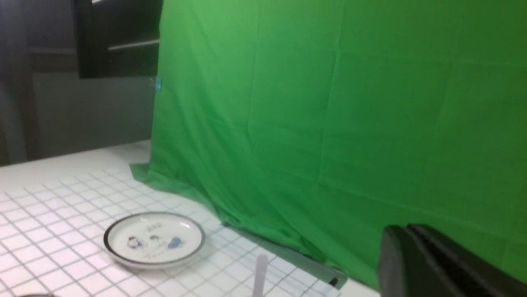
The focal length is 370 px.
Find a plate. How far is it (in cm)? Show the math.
Pixel: (152, 239)
Endpoints: (103, 240), (204, 240)
Size in the image = 204 - 103 = 101 px
Physical size ~ 18.4 cm
Distance = focal length * physical size / size in the image = 370 * 18.4 / 101 = 67.4 cm
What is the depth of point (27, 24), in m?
1.30
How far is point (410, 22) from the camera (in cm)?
62.3
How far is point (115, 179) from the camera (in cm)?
98.7
